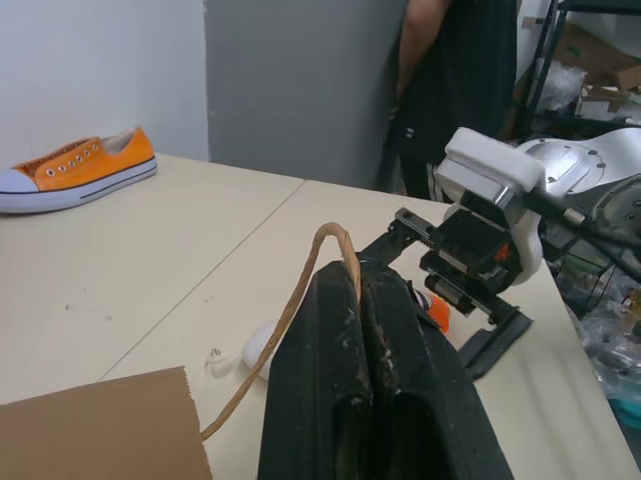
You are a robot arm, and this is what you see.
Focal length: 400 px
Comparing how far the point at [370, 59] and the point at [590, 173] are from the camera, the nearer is the point at [590, 173].
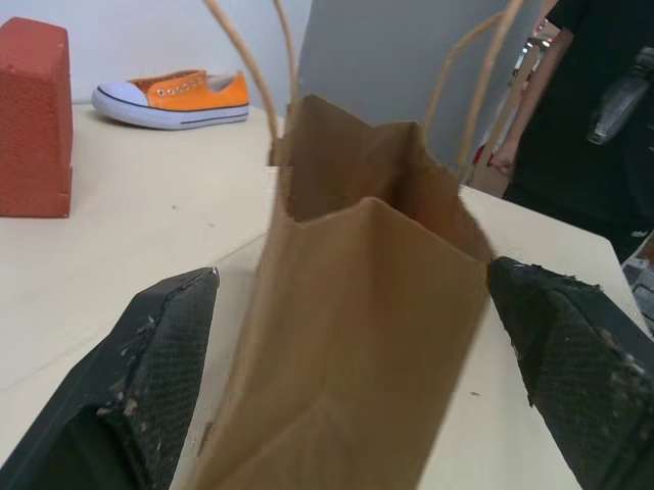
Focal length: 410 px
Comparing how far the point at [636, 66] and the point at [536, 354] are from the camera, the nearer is the point at [536, 354].
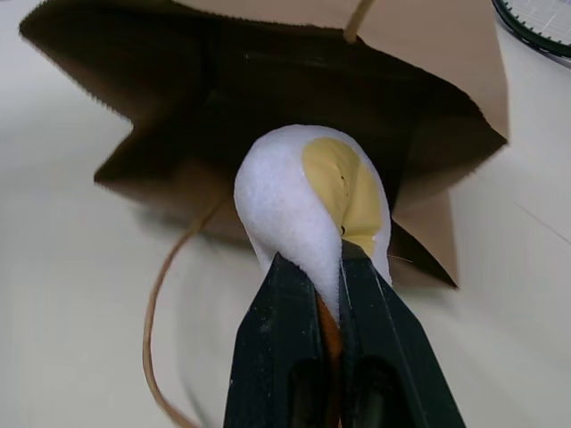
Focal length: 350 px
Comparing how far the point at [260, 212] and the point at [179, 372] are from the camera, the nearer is the point at [260, 212].
